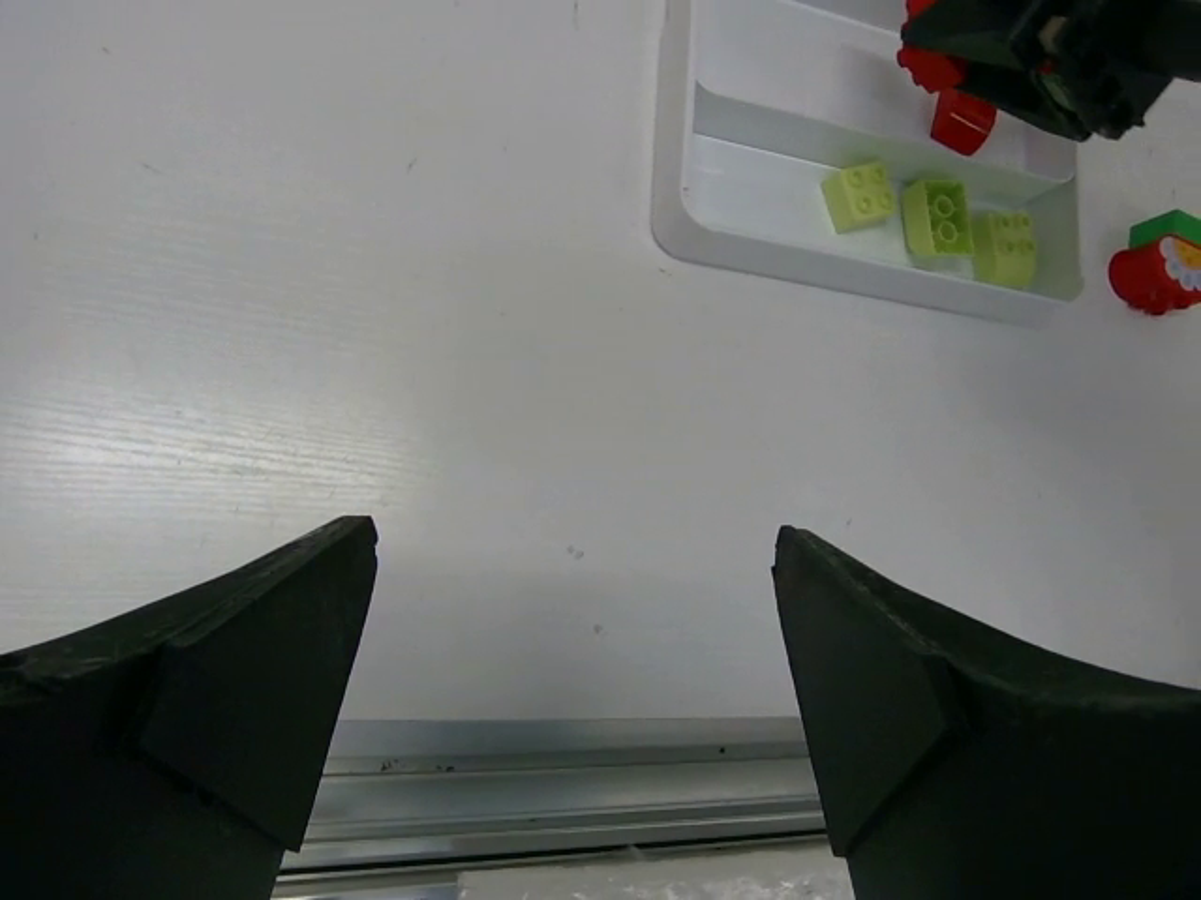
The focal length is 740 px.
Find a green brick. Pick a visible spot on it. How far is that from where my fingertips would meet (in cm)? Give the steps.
Where the fingertips would meet: at (570, 539), depth ≈ 14.9 cm
Green brick: at (860, 197), depth ≈ 42.1 cm
Ahead = object depth - fingertip depth = 42.1 - 14.9 = 27.2 cm
Right of the fingertips ≈ 15.5 cm
Down from the fingertips ≈ -16.5 cm
Straight-line distance = sqrt(ahead^2 + right^2 + down^2) = sqrt(27.2^2 + 15.5^2 + (-16.5)^2) = 35.4 cm
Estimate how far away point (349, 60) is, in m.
0.364
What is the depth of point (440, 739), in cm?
35.2
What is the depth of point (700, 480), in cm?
39.8
